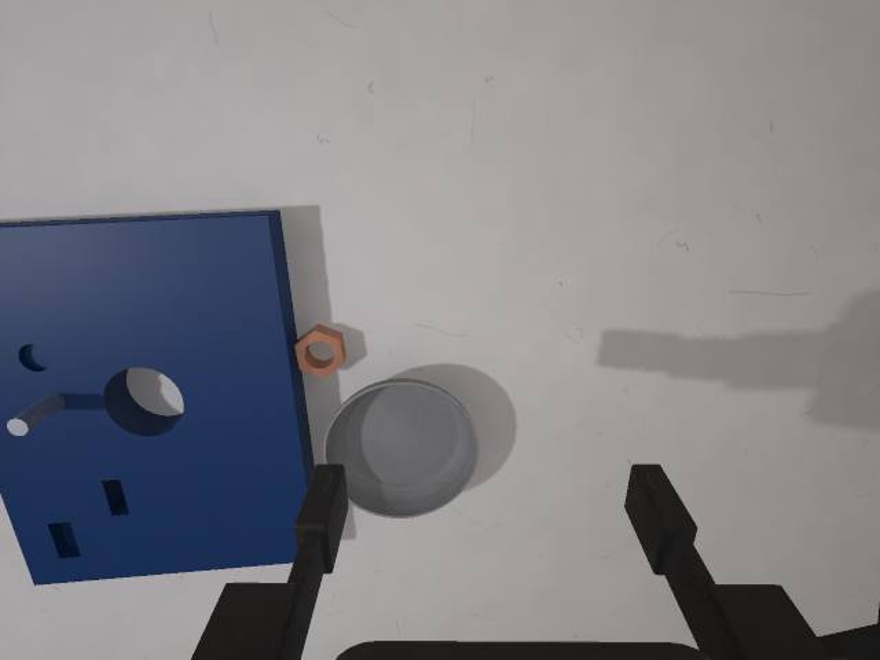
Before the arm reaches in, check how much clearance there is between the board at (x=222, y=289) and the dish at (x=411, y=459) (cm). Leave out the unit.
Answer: 1
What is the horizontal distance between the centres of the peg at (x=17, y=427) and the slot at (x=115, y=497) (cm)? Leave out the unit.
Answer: 5
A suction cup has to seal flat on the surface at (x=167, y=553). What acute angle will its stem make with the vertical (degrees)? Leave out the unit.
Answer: 0
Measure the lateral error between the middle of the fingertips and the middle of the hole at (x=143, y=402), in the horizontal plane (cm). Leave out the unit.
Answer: 13
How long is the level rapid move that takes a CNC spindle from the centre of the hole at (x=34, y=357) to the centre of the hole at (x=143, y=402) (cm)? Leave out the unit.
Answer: 4
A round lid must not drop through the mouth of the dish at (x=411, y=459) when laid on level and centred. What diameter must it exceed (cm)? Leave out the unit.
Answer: 7
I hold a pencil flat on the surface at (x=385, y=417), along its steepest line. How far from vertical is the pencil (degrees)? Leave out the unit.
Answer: 90
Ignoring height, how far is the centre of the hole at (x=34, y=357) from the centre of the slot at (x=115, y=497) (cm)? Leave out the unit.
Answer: 7
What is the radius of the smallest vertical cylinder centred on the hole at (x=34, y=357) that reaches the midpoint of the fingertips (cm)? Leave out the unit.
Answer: 17
